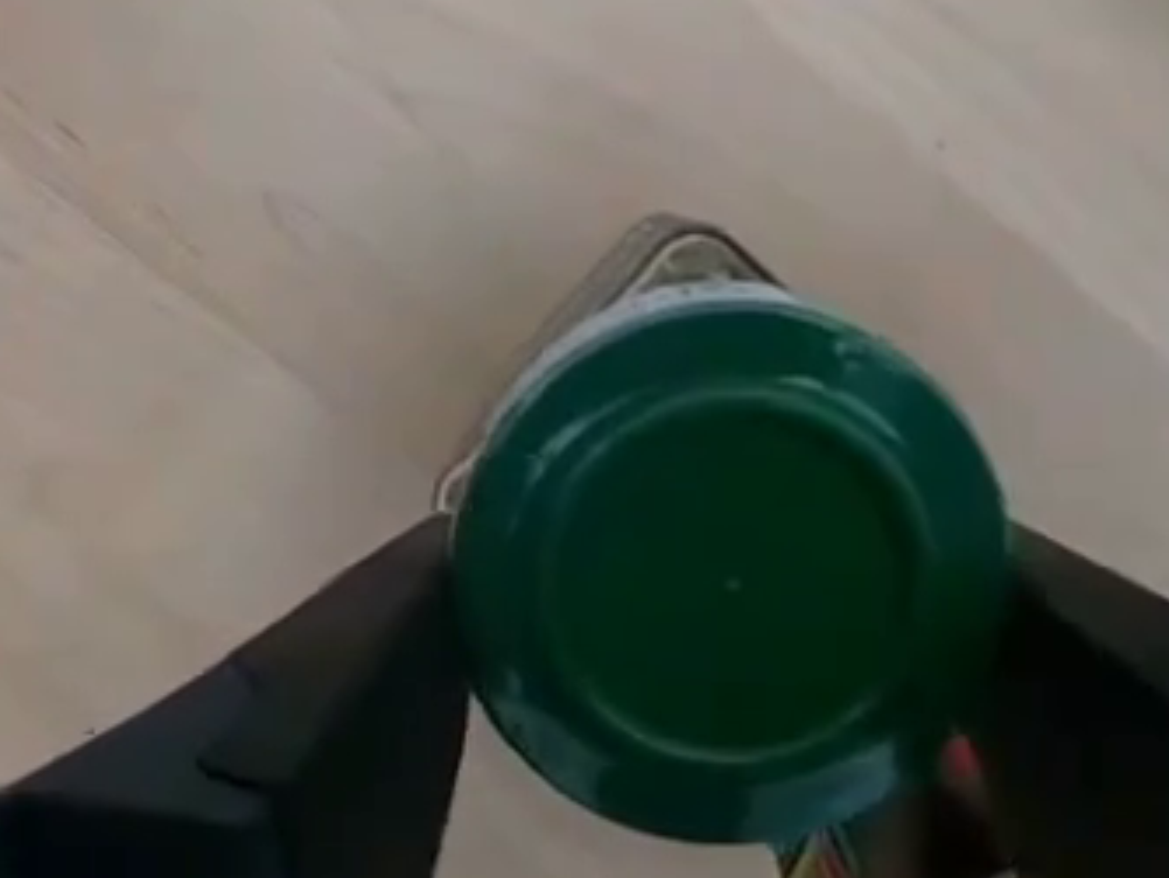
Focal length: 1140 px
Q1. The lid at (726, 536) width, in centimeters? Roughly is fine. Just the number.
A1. 4

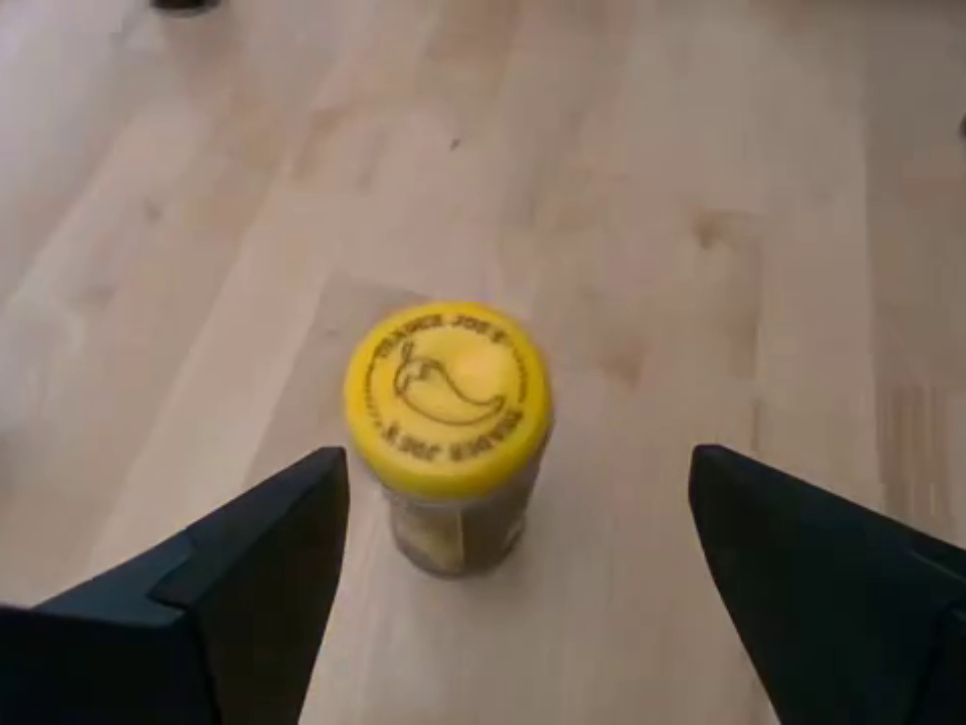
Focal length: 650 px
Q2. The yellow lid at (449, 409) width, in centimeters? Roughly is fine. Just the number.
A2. 5

